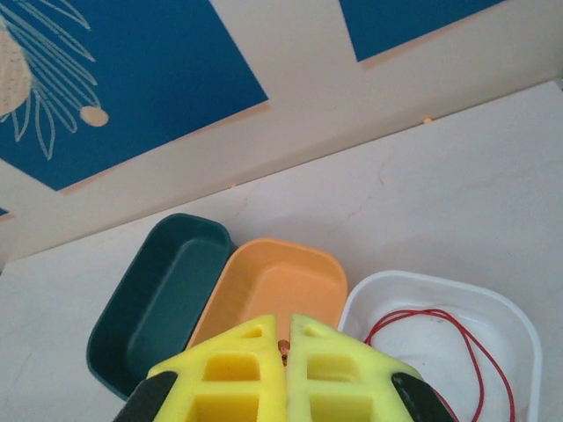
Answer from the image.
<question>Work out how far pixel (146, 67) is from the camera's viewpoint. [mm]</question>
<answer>About 418 mm.</answer>
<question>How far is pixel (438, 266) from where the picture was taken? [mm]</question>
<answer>About 392 mm.</answer>
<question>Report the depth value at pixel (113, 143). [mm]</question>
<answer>About 517 mm.</answer>
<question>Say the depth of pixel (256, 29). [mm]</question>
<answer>About 388 mm.</answer>
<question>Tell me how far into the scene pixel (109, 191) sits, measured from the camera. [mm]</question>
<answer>About 607 mm.</answer>
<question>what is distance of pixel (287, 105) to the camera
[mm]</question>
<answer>About 479 mm.</answer>
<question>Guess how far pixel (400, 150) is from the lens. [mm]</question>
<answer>About 492 mm.</answer>
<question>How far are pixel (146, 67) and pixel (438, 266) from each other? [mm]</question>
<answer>About 419 mm.</answer>
